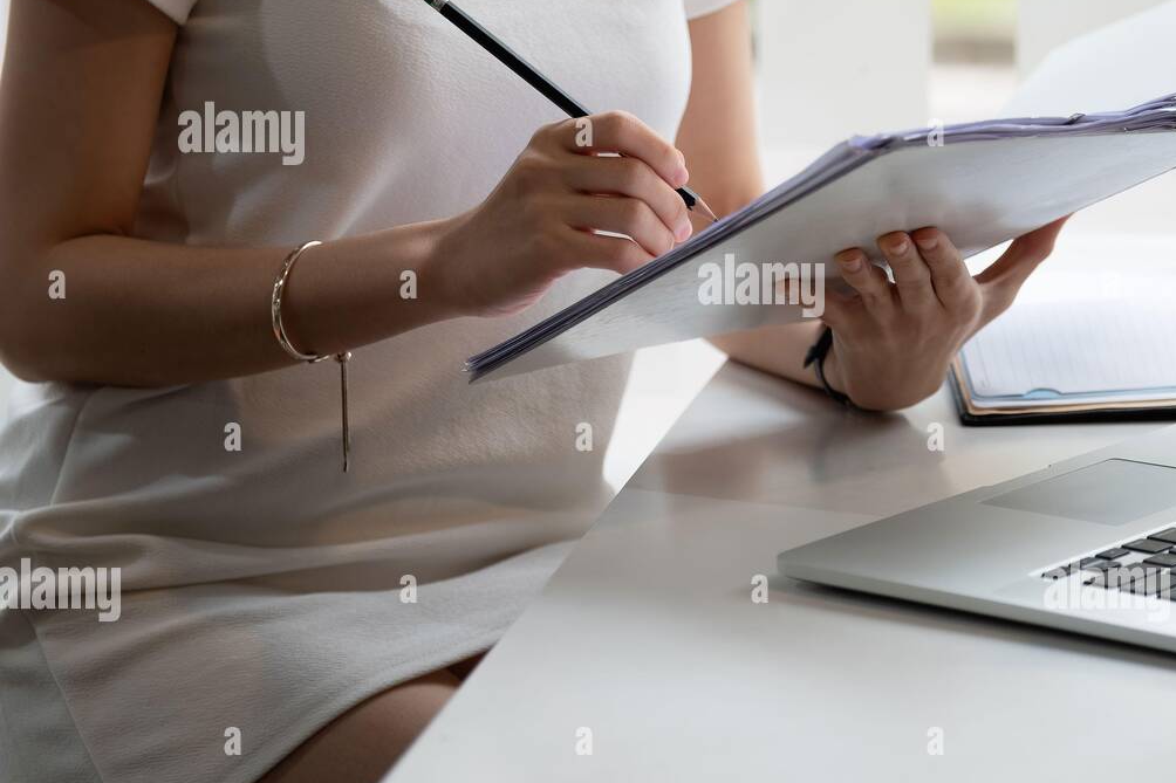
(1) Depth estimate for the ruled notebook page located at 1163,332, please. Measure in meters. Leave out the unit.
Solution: 1.183
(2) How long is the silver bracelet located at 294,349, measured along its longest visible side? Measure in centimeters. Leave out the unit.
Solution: 9.7
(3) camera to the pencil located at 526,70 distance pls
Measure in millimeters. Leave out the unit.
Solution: 1007
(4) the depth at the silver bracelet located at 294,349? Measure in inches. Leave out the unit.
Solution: 40.3
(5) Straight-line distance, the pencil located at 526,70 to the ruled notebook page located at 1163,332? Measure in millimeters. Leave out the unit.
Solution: 378
